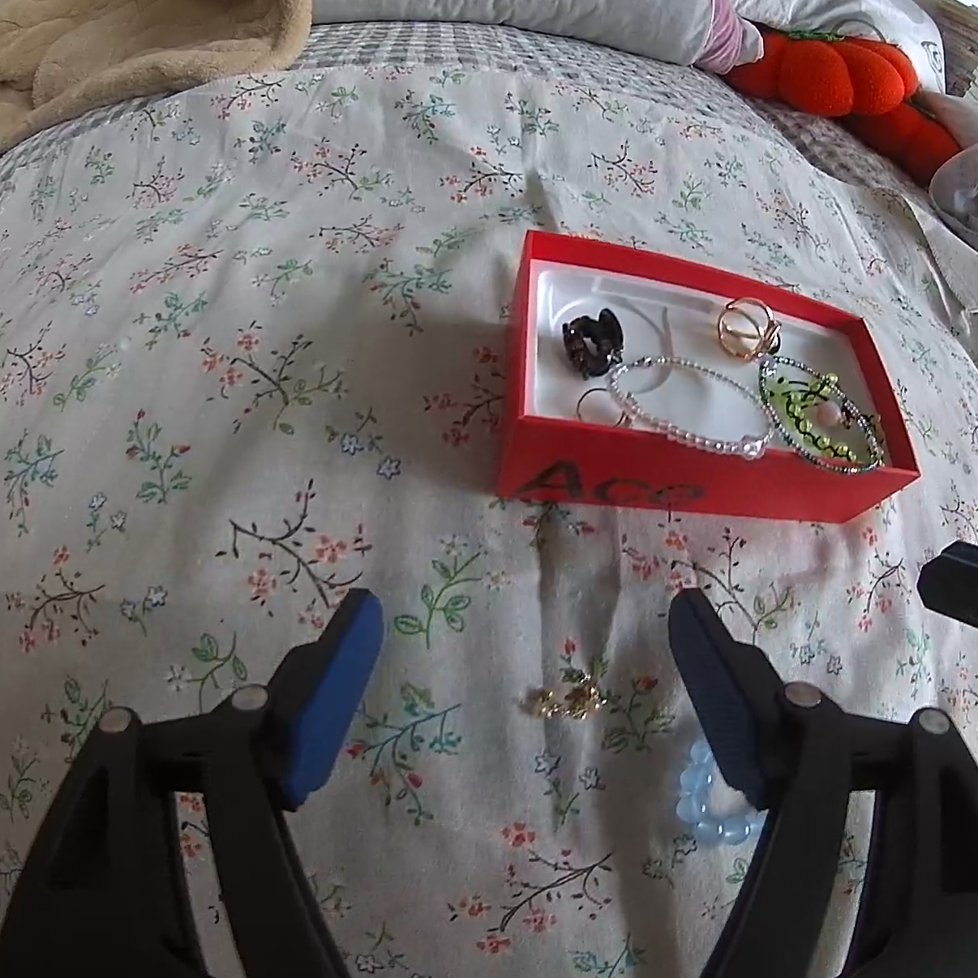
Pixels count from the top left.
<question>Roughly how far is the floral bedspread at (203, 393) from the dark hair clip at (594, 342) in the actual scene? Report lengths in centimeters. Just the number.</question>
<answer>16.9</answer>
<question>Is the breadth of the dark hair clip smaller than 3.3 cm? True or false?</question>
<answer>true</answer>
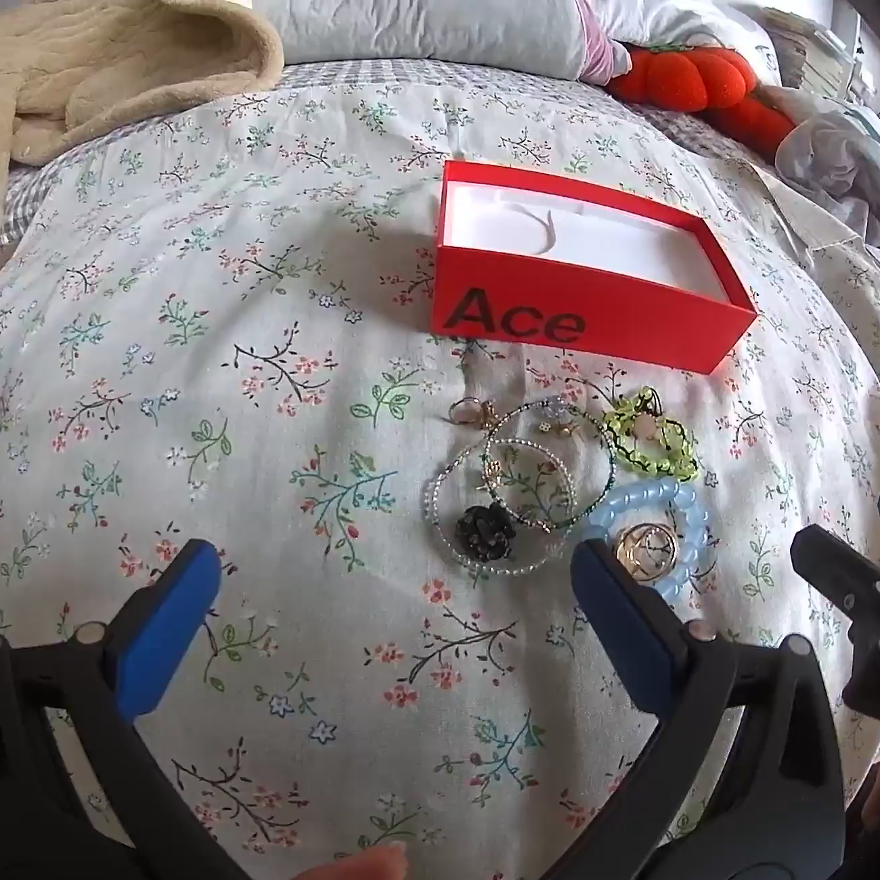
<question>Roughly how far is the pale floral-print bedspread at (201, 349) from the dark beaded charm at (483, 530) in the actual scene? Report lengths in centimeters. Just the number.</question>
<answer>16.8</answer>
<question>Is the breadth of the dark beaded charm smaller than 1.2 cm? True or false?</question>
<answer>false</answer>
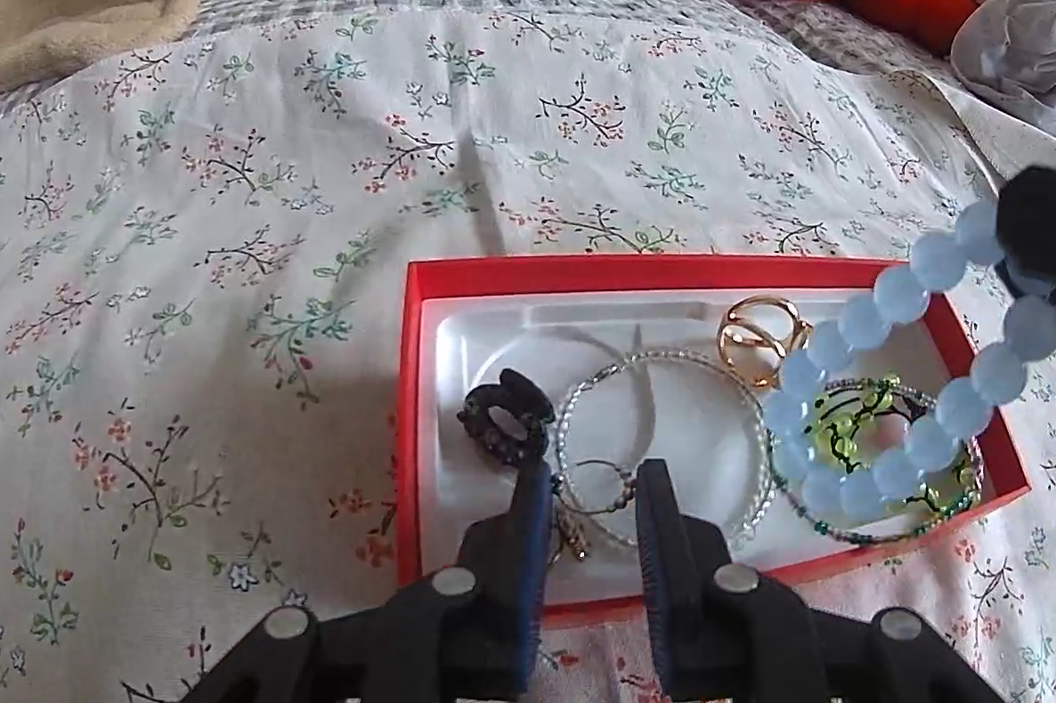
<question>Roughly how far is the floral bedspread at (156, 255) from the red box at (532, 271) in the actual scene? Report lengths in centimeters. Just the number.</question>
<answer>20.7</answer>
